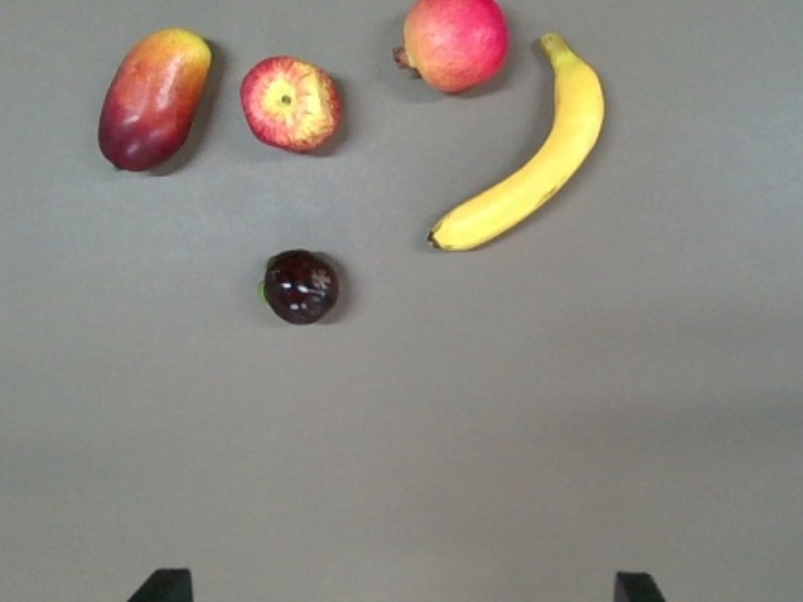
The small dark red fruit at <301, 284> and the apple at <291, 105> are 13.5cm apart.
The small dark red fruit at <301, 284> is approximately 5.8cm in width.
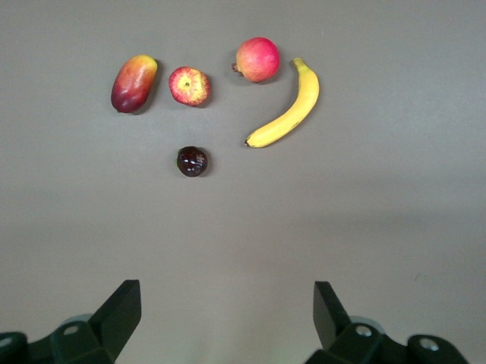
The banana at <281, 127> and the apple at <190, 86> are 18.2cm apart.
